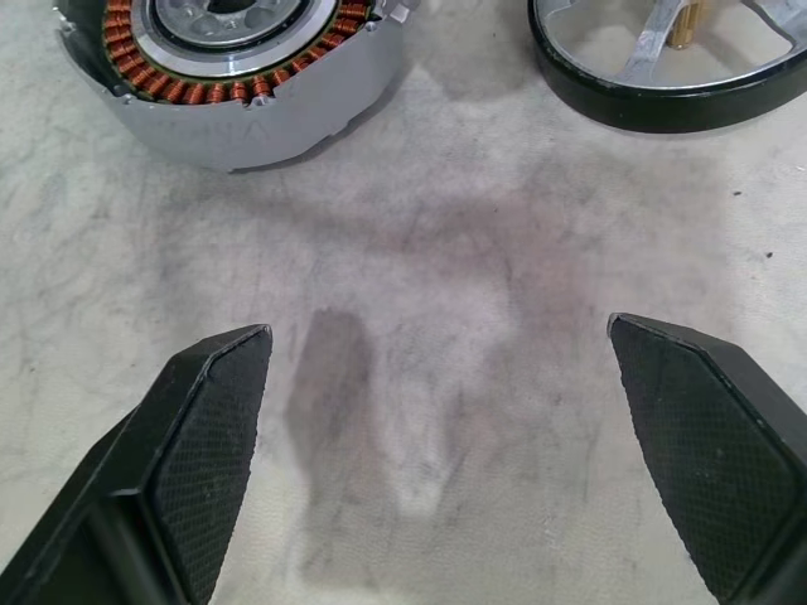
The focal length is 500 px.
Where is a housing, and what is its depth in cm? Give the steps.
Location: (241, 76)
Edges: (91, 85), (388, 85)
Size in the image = 388 - 91 = 297 px
Actual size: about 7.7 cm
Distance = focal length * actual size / size in the image = 500 * 7.7 / 297 = 13.0 cm
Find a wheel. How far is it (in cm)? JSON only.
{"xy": [668, 76], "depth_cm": 14.5}
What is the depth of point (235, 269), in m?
0.140
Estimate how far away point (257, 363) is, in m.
0.094
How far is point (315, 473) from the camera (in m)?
0.118
